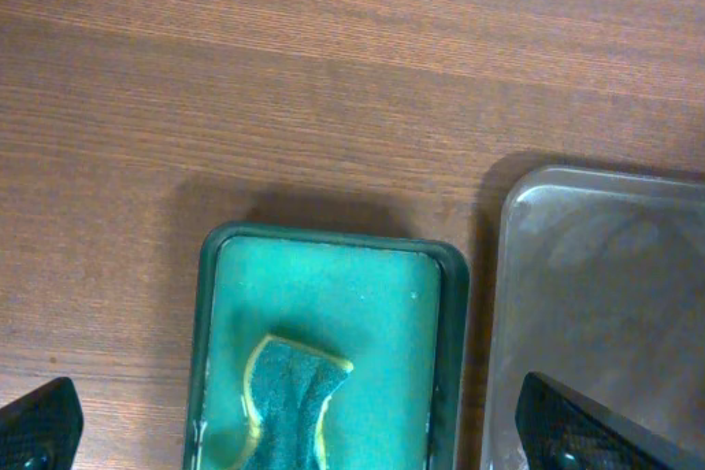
Centering the tool tip on the small green tray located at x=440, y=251 calls for a sideways translation of 10.2 cm to the right.
